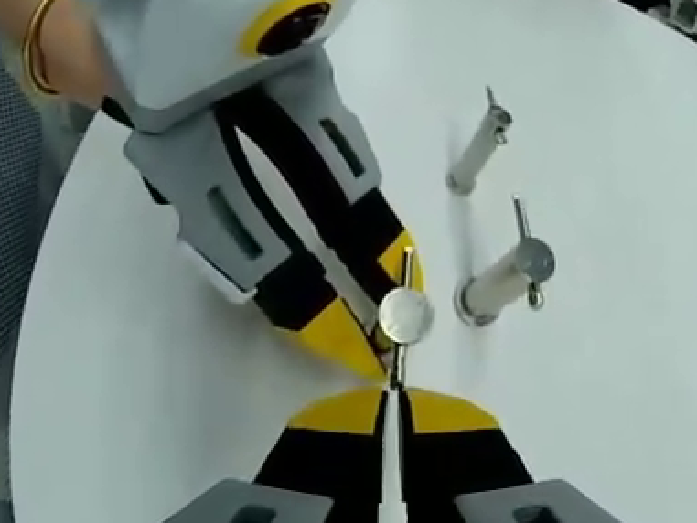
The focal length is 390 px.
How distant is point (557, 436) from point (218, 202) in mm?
199

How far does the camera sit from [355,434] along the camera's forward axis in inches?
3.34

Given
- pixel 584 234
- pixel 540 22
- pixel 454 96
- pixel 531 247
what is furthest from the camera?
pixel 540 22

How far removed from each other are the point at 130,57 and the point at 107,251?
147 mm

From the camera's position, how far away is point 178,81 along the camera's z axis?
3.15 inches

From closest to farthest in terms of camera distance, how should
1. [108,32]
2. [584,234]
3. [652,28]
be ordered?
[108,32] < [584,234] < [652,28]

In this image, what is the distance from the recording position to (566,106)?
0.267 metres

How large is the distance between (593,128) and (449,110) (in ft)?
0.441

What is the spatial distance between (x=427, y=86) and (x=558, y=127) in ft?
0.360

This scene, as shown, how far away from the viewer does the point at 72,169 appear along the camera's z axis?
0.203 metres

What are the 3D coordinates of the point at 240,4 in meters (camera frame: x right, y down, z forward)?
(-0.023, -0.051, 0.064)

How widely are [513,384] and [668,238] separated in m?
0.189

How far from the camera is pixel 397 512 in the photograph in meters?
0.156

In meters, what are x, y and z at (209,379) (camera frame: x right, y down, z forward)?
(-0.067, 0.057, 0.172)

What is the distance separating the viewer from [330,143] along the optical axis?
0.140 m

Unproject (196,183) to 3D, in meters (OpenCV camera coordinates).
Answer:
(-0.048, -0.023, 0.113)

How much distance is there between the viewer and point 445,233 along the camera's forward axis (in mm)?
212

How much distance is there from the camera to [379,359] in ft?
0.492

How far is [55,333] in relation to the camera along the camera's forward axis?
16.7 cm

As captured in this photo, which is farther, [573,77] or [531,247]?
[573,77]

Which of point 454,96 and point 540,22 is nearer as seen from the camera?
point 454,96

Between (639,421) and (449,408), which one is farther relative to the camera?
(639,421)

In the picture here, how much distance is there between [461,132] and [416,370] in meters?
0.157
